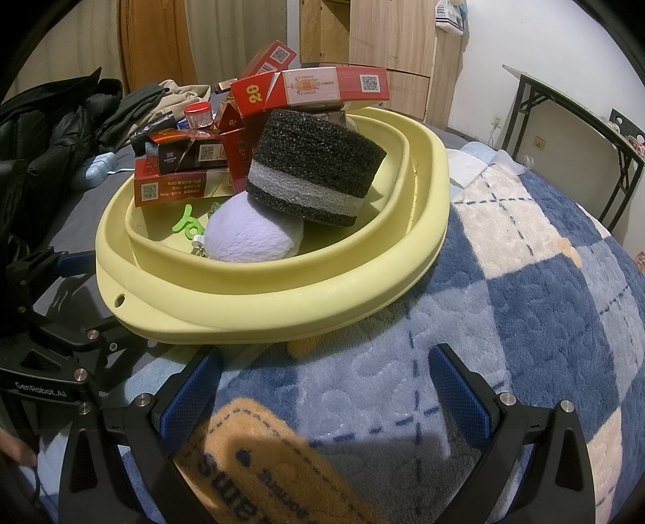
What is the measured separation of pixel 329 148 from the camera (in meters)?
0.10

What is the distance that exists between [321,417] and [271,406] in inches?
0.87

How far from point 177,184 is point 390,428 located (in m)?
0.19

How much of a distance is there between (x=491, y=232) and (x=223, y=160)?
197 mm

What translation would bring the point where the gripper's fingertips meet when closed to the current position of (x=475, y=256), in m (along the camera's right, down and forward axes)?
(0.091, -0.051, 0.001)

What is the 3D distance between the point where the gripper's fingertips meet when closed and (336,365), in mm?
27

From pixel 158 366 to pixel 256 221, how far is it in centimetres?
9.5

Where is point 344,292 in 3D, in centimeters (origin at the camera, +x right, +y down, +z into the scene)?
(0.7, 0.4, 8.3)

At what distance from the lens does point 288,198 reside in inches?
4.35

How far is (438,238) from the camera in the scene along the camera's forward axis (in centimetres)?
9.8

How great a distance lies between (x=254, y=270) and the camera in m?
0.10

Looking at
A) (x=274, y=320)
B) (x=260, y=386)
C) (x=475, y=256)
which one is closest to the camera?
(x=274, y=320)

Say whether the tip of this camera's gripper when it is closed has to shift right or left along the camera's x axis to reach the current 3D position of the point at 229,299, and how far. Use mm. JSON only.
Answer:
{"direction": "left", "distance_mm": 33}

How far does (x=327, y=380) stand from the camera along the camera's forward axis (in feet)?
0.33

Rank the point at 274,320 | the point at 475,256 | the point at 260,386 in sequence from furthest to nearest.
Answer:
the point at 475,256
the point at 260,386
the point at 274,320

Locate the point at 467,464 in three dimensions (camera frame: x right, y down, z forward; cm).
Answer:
(6.1, 7.8, 6.9)

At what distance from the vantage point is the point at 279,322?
0.257ft

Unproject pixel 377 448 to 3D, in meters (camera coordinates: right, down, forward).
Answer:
(0.022, 0.068, 0.080)

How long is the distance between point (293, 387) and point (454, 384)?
0.07 meters

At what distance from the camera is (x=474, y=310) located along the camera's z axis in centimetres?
11.1

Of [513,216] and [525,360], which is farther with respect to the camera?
[513,216]

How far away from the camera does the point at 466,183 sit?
0.17 meters

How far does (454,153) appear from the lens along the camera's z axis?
0.665ft

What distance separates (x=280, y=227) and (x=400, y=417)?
102mm

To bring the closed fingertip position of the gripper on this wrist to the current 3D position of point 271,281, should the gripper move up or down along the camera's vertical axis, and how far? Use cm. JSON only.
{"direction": "up", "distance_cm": 3.6}

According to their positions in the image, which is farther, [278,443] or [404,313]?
[404,313]

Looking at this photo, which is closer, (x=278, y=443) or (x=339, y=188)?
(x=278, y=443)
